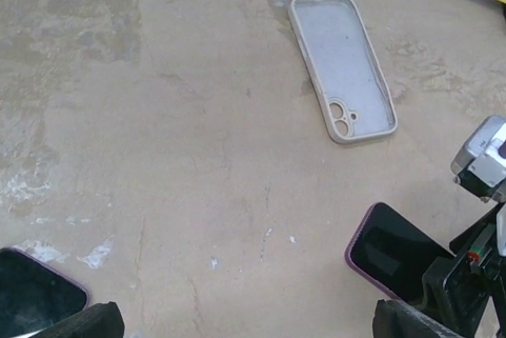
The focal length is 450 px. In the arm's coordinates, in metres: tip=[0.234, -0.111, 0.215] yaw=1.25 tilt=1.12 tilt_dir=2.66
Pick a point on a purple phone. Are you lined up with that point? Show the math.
Purple phone: pixel (391, 250)
Where the gripper would land if lowered straight down: (171, 335)
Offset right in the image ≈ 0.192 m
Offset up in the image ≈ 0.080 m
Image right, in the arm's axes = (cos(yaw), sin(yaw)) = (cos(1.25), sin(1.25)) = (0.315, 0.949)
Image up, in the arm's axes = (-sin(yaw), cos(yaw)) = (-0.949, 0.315)
Move = offset right × image right + offset up × image up = 0.192 × (0.315, 0.949) + 0.080 × (-0.949, 0.315) = (-0.015, 0.207) m
New position = tip + move = (0.234, -0.111) + (-0.015, 0.207) = (0.219, 0.096) m
Distance to move = √((-0.015)² + 0.207²) = 0.208 m
Lined up (within 0.02 m)? 0.208 ≥ 0.02, so no
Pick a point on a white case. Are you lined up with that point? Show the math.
White case: pixel (326, 19)
Where the gripper would land if lowered straight down: (171, 335)
Offset right in the image ≈ 0.131 m
Offset up in the image ≈ 0.309 m
Image right, in the arm's axes = (cos(yaw), sin(yaw)) = (cos(1.25), sin(1.25)) = (0.315, 0.949)
Image up, in the arm's axes = (-sin(yaw), cos(yaw)) = (-0.949, 0.315)
Move = offset right × image right + offset up × image up = 0.131 × (0.315, 0.949) + 0.309 × (-0.949, 0.315) = (-0.252, 0.222) m
New position = tip + move = (0.234, -0.111) + (-0.252, 0.222) = (-0.018, 0.111) m
Distance to move = √((-0.252)² + 0.222²) = 0.336 m
Lined up (within 0.02 m)? 0.336 ≥ 0.02, so no
